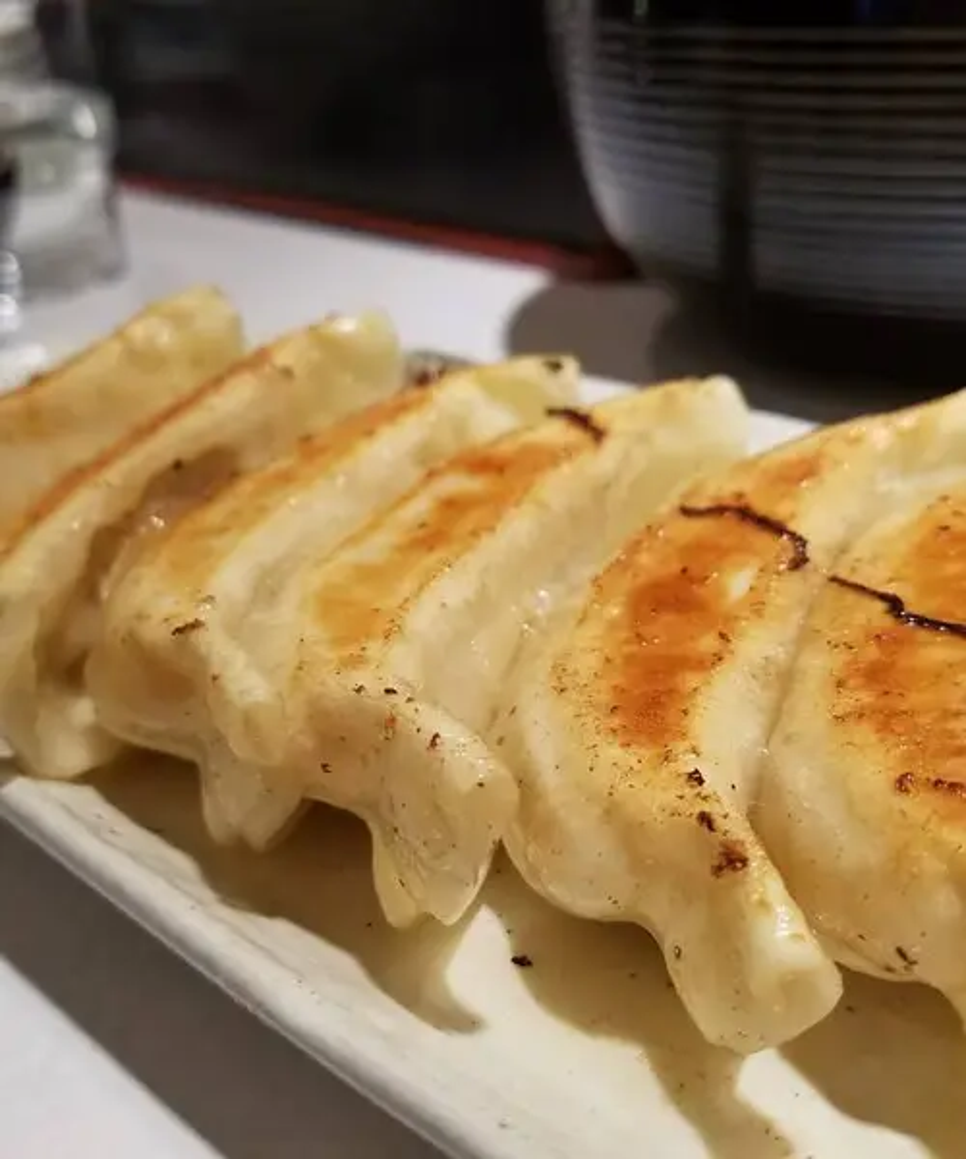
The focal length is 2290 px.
How far is it from pixel (756, 781) over to the pan-fried dumpling seen at (692, 729)?
0.011 m.
Estimate the distance that separates pixel (567, 758) and pixel (872, 785).
0.034 m.
How far is the pan-fried dumpling seen at (692, 729) from me, looking through this camera?
0.251 m.
From the camera, how far is pixel (756, 781)?
0.255 m.
I want the one farther from the camera, pixel (167, 367) or pixel (567, 758).
Pixel (167, 367).
From where this photo was taken, how far away is pixel (872, 785)?
0.241 m.
